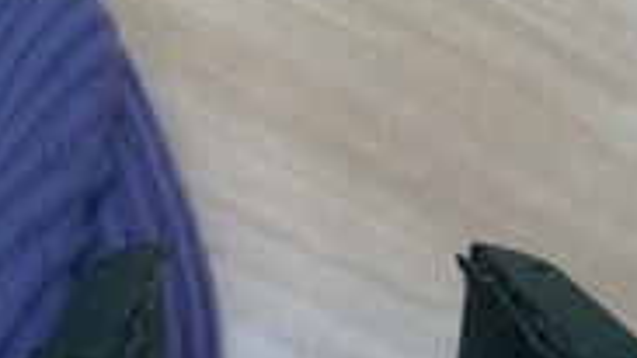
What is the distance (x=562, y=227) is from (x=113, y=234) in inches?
3.54

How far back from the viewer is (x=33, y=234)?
11.8 cm

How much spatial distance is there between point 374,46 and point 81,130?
69mm

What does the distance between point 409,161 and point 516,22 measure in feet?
0.15

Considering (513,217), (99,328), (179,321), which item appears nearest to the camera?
(99,328)

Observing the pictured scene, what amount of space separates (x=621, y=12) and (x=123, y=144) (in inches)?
4.69

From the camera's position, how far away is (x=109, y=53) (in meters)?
0.15

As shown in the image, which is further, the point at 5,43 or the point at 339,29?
the point at 339,29

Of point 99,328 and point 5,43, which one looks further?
point 5,43

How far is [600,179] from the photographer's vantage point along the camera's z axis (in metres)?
0.17

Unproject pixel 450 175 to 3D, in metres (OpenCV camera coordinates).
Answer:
(0.027, 0.000, 0.160)

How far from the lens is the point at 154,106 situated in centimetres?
15.8

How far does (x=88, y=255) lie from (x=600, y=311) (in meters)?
0.08

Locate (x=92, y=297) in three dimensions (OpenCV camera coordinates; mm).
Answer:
(-26, 14, 84)

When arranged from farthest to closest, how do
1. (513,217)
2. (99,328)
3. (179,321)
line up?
(513,217), (179,321), (99,328)

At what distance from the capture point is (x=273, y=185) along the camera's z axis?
0.504 feet

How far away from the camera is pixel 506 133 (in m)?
0.17

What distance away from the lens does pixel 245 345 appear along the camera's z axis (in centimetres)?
13.8

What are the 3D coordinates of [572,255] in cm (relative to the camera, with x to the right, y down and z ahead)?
(5.0, 1.6, 15.6)

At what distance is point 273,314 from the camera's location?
0.14 metres

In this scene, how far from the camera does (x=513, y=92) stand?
172 millimetres

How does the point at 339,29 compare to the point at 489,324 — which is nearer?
the point at 489,324

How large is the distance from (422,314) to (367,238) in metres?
0.02
